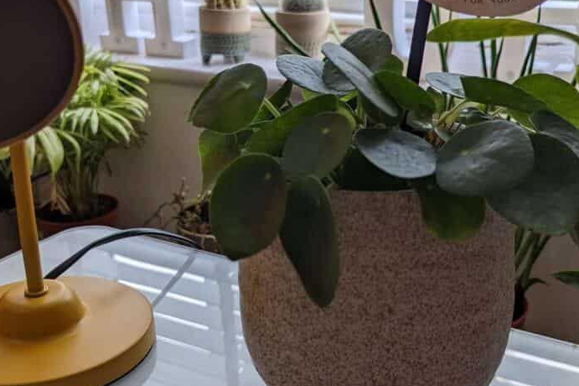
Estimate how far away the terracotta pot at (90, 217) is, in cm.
138.3
